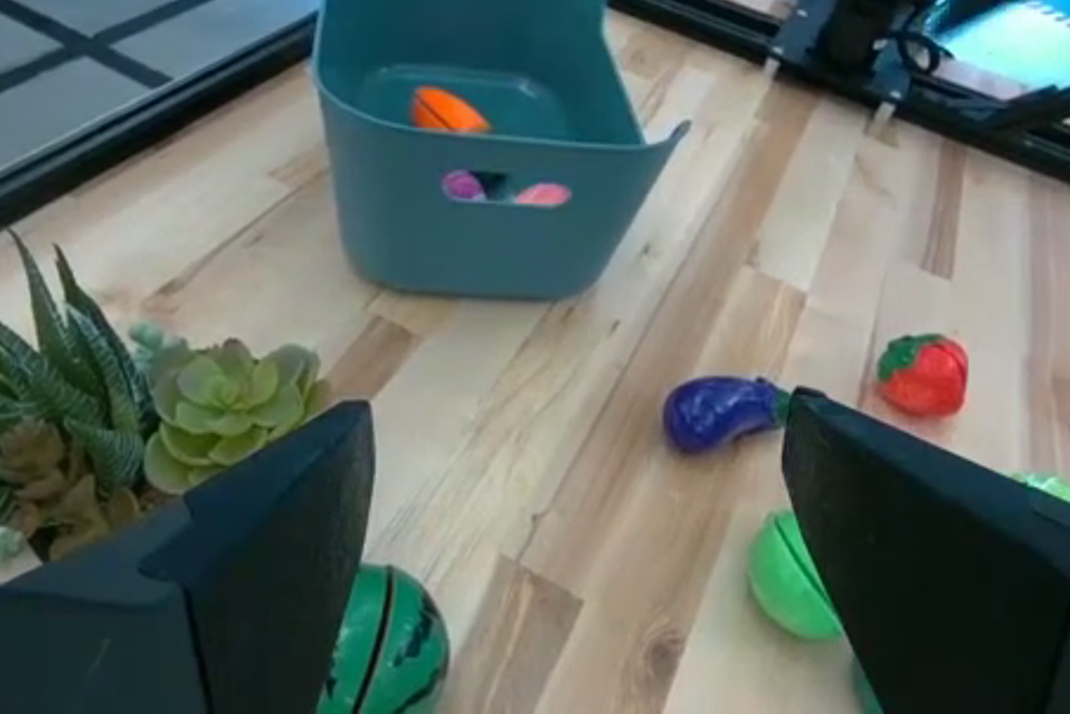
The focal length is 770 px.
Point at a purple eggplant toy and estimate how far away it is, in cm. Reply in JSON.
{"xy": [719, 407], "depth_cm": 37.0}
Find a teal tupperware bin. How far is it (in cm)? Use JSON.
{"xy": [492, 39], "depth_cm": 58.0}
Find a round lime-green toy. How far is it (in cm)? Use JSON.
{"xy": [787, 587], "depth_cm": 30.5}
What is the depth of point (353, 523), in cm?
9.5
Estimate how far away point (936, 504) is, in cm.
7.2
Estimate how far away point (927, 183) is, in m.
0.615
